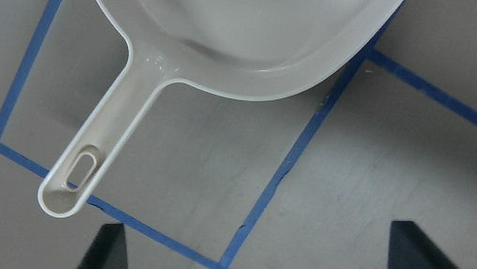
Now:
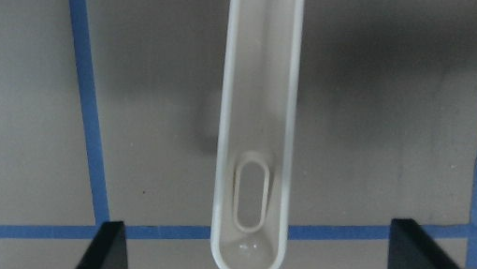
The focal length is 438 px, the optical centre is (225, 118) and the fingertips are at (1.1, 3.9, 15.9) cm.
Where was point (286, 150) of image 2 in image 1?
[108, 158]
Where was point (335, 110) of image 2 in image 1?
[173, 154]
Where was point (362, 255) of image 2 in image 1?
[148, 247]
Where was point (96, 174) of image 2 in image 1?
[7, 106]
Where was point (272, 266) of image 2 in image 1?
[66, 213]
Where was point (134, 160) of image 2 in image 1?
[37, 112]
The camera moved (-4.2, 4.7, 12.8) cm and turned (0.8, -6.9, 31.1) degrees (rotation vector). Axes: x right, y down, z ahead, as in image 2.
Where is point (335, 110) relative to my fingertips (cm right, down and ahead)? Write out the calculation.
In image 1: (173, 154)
Lens distortion: small
Corrected for the turn = (173, 154) rotated by (-0.8, 6.9, -31.1) degrees = (251, 167)
Shift in x = 251 - 335 = -84 px
Pixels from centre = 251 - 225 = 26 px
Depth = (focal length · move right - pixels from centre · move ahead) / shift = (438 · (-4.2) - 26 · 12.8) / (-84) = (-1839.6 - 332.8) / (-84) = -2172.4 / (-84) = 25.9 cm
Right of the camera = (x - centre x) · depth / focal length = (335 - 225) · 25.9 / 438 = 6.5 cm
Down from the camera = (y - centre y) · depth / focal length = (110 - 118) · 25.9 / 438 = -0.5 cm
Offset = (right, down, depth) - fingertips = (6.5, -0.5, 25.9) - (1.1, 3.9, 15.9) = (5.4, -4.4, 10.0) cm
Between the fingers? no
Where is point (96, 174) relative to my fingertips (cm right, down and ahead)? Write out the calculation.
In image 1: (7, 106)
Lens distortion: small
Corrected for the turn = (7, 106) rotated by (-0.8, 6.9, -31.1) degrees = (92, 208)
Shift in y = 208 - 174 = 34 px
Pixels from centre = 208 - 118 = 90 px
Depth = (focal length · move down - pixels from centre · move ahead) / shift = (438 · 4.7 - 90 · 12.8) / 34 = (2058.6 - 1152) / 34 = 906.6 / 34 = 26.7 cm
Right of the camera = (x - centre x) · depth / focal length = (96 - 225) · 26.7 / 438 = -7.9 cm
Down from the camera = (y - centre y) · depth / focal length = (174 - 118) · 26.7 / 438 = 3.4 cm
Offset = (right, down, depth) - fingertips = (-7.9, 3.4, 26.7) - (1.1, 3.9, 15.9) = (-9.0, -0.5, 10.8) cm
Between the fingers? no
